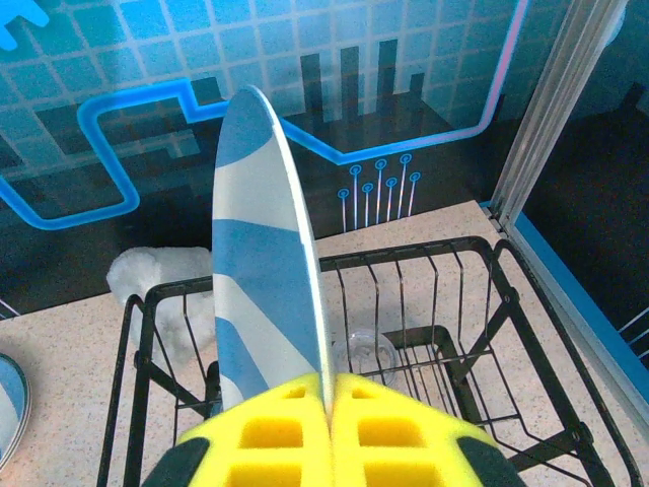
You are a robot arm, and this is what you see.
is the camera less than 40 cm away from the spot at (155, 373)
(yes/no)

Yes

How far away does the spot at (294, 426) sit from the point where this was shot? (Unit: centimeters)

Somewhere near 7.0 cm.

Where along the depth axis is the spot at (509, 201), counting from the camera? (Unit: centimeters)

Close to 64.2 cm.

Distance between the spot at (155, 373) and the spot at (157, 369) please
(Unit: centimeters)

My estimate is 0.5 cm.

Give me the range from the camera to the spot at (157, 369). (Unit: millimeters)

The depth is 294 mm.

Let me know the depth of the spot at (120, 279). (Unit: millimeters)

It's 473 mm away.

